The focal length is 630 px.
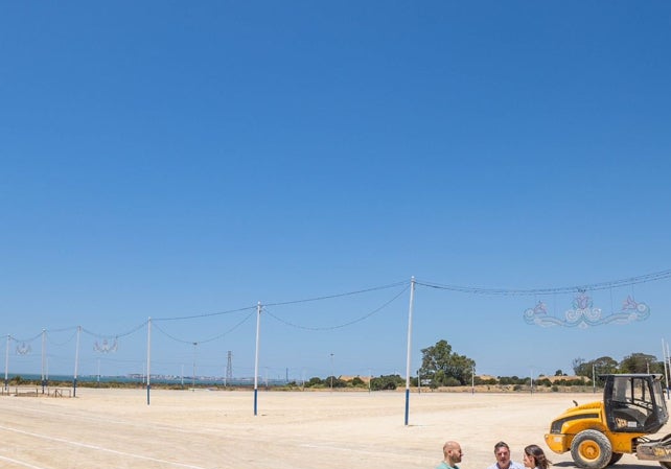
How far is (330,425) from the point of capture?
31.6m

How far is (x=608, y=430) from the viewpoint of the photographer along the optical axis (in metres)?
17.0

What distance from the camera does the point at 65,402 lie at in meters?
50.2

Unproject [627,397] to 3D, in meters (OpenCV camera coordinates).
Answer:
(7.58, 4.35, 17.05)

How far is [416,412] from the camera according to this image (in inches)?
1673

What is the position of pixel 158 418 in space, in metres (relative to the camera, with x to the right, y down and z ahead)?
(-10.09, 10.48, 34.32)

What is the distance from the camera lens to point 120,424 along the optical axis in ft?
95.1

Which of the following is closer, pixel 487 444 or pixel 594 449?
pixel 594 449

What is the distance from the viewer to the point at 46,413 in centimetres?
3550

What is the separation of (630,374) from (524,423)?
55.6 ft

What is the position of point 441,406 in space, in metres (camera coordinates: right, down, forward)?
(8.30, 13.86, 50.23)

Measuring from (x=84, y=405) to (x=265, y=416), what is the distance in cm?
1720

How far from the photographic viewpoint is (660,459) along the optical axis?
1561 centimetres

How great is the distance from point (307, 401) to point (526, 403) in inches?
796

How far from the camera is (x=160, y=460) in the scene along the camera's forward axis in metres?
16.6

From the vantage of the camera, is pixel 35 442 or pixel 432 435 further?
pixel 432 435

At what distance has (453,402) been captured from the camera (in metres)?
59.0

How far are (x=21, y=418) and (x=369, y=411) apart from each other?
76.3 feet

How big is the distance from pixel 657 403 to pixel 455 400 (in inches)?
1949

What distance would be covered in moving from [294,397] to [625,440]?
187ft
